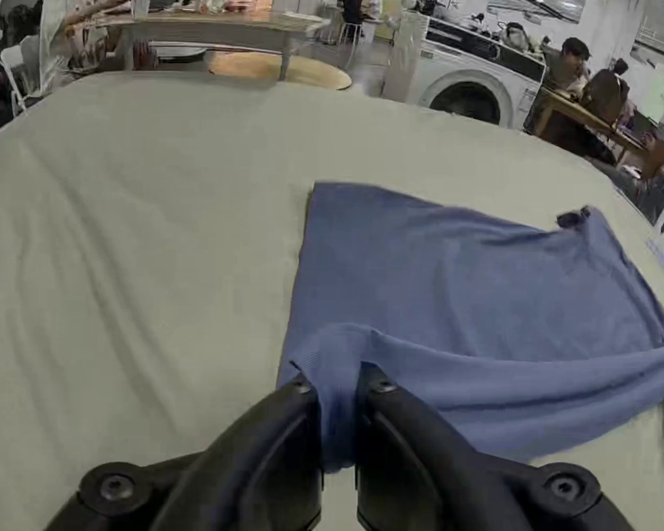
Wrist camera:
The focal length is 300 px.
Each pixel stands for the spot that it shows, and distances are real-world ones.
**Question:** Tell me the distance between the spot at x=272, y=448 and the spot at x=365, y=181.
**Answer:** about 417mm

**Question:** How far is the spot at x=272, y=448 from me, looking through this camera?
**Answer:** about 67mm

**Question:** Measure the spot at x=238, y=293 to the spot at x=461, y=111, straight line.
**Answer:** about 1282mm

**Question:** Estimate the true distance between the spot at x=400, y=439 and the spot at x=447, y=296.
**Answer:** about 270mm

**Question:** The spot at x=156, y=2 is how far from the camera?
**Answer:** about 735mm

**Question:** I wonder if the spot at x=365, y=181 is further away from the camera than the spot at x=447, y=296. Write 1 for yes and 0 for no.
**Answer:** 1

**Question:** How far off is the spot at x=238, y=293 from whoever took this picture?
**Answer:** about 274mm

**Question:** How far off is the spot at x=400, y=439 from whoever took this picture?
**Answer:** about 69mm

